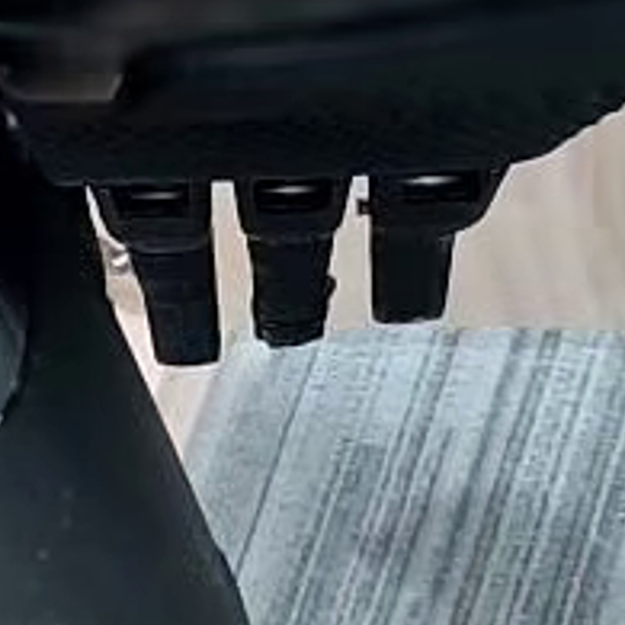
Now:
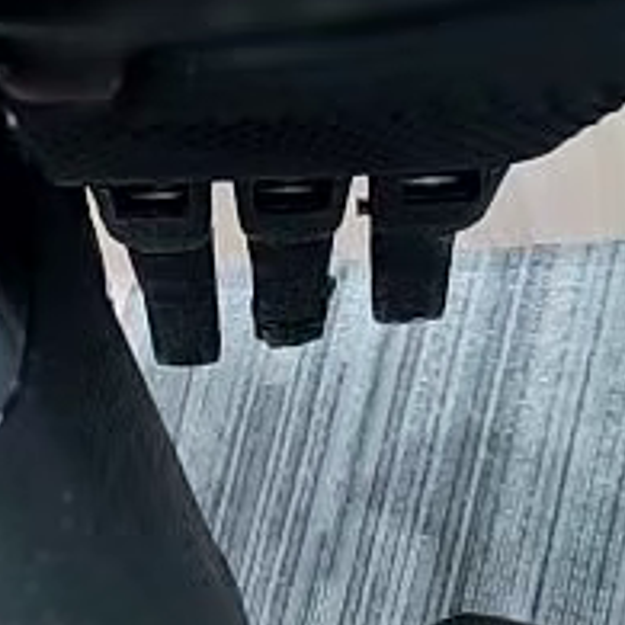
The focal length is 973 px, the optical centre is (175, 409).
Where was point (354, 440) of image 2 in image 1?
[455, 508]
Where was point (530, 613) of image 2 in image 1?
out of view
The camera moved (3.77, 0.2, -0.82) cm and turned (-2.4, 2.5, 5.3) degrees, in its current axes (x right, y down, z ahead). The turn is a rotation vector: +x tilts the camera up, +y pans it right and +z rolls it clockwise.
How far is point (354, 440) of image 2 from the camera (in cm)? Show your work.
In image 1: (455, 508)
Lens distortion: small
Corrected for the turn = (455, 508) rotated by (2.4, -2.5, -5.3) degrees = (415, 442)
Disparity in x = 415 - 354 = 61 px
Pixels from centre = 415 - 175 = 240 px
Depth = (focal length * move right - pixels from centre * move ahead) / disparity = (973 * 3.77 - 240 * (-0.82)) / 61 = (3668.21 - (-196.8)) / 61 = 3865.01 / 61 = 63.4 cm
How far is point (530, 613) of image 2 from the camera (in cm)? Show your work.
In image 1: out of view, so can't triangulate
Estimated depth ≈ 57.1 cm
